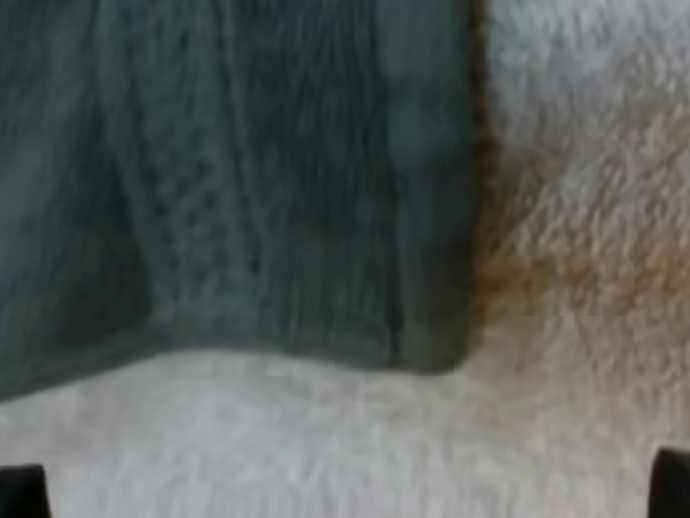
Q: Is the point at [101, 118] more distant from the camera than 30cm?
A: No
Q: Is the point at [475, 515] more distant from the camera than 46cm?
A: No
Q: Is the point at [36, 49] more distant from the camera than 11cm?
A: Yes
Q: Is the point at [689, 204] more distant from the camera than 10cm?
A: Yes
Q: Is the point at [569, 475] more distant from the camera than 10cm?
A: Yes
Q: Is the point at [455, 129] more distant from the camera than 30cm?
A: No
